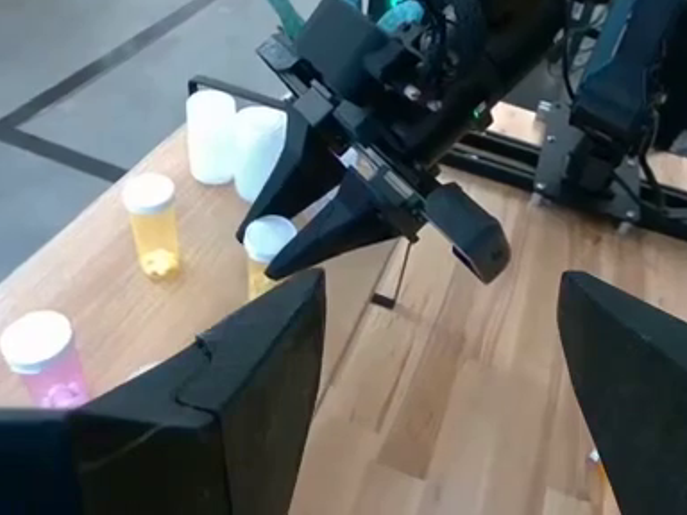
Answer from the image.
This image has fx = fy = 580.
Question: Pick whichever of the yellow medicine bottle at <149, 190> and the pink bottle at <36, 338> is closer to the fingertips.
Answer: the pink bottle

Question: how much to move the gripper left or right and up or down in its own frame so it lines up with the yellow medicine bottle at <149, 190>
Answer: left by 0.150 m, then down by 0.050 m

